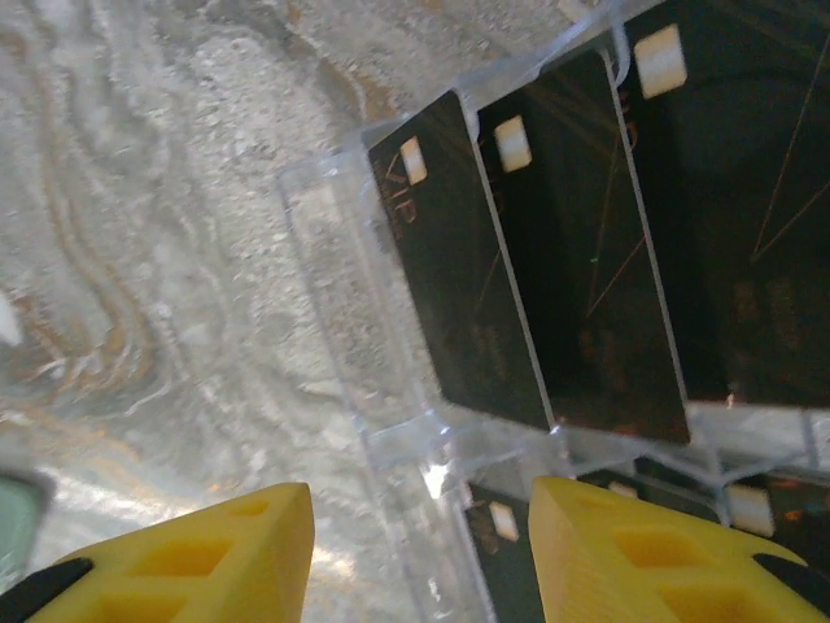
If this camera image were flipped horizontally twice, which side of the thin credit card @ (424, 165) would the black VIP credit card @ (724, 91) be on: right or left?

Right

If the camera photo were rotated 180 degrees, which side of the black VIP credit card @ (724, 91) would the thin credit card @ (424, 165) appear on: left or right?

Right

